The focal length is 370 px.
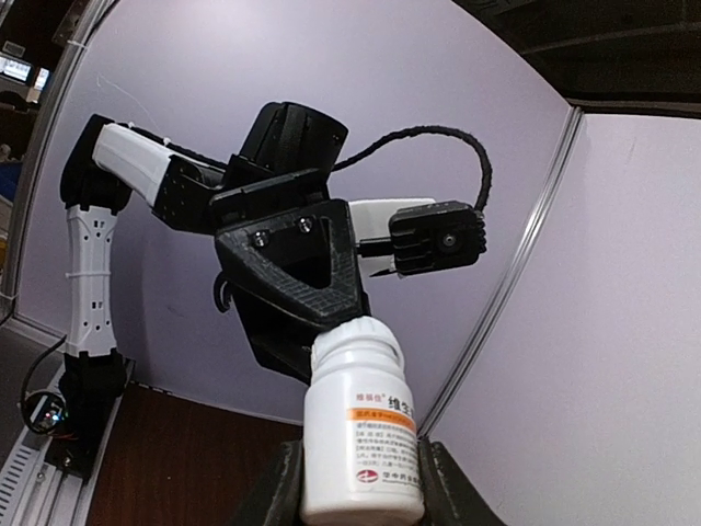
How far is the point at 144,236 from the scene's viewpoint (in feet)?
1.910

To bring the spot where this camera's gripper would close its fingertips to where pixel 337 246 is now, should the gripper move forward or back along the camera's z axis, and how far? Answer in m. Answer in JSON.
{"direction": "forward", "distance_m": 0.057}

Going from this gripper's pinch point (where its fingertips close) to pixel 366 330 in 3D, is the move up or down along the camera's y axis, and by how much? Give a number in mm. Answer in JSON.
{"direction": "up", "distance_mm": 33}

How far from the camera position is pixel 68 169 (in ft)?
1.160

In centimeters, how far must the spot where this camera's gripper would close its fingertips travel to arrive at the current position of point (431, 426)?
92.9

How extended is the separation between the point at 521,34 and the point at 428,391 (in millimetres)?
3267

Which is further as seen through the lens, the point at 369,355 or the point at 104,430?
the point at 104,430

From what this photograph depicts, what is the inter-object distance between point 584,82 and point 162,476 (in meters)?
3.848

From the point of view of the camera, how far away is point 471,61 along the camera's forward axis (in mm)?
679

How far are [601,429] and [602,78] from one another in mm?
3273

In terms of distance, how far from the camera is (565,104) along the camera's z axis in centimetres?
79.0

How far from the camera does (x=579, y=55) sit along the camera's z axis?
265.4 centimetres

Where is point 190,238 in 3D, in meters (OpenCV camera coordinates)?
(-0.293, -0.039, 0.613)

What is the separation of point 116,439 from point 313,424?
0.547 metres

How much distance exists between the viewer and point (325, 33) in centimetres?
57.7

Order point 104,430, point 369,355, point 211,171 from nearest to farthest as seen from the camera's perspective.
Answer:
point 369,355 < point 211,171 < point 104,430

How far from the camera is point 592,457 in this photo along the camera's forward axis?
0.513m

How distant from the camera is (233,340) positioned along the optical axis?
69.2cm

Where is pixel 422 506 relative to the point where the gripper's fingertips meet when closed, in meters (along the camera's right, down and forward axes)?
(0.014, 0.003, -0.019)

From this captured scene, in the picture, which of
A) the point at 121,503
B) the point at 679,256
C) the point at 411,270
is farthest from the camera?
the point at 679,256

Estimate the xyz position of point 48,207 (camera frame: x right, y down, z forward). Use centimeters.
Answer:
(-54.9, -9.4, 50.3)

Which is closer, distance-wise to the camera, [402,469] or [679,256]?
[402,469]

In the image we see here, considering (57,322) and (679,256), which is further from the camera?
(57,322)

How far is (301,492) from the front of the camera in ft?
0.256

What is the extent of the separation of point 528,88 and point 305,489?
0.907 metres

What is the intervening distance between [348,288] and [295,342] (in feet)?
0.198

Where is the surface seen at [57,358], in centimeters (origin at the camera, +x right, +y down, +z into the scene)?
(-54.4, 18.0, 51.0)
